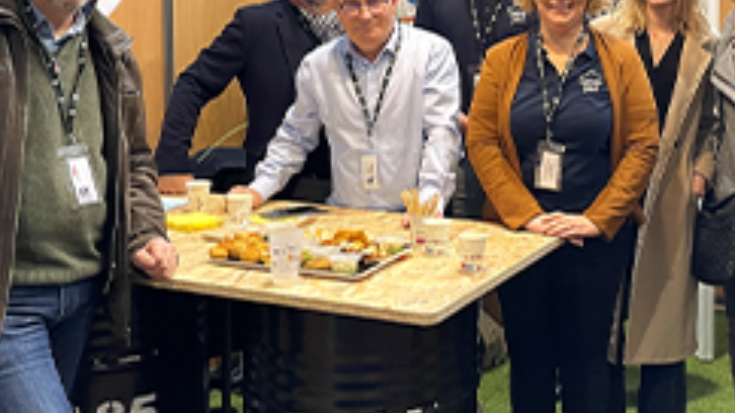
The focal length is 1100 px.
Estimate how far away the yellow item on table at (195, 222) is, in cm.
310.2
